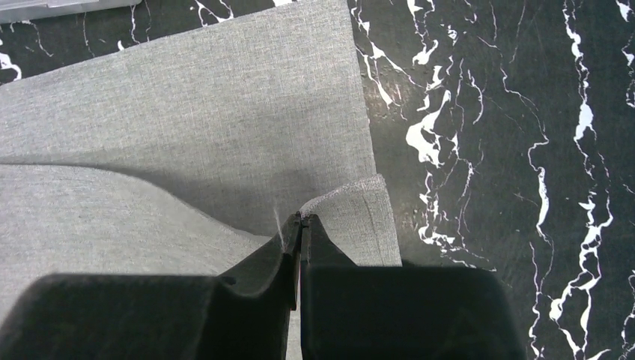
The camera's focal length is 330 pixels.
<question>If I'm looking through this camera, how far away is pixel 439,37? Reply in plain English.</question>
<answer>9.3 inches, roughly.</answer>
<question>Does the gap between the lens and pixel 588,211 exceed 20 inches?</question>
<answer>no</answer>
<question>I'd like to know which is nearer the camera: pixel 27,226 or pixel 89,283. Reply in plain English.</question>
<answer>Should be pixel 89,283.</answer>
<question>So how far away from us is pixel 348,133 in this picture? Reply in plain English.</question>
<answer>Around 9.9 inches.</answer>
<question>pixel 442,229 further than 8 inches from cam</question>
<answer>yes</answer>
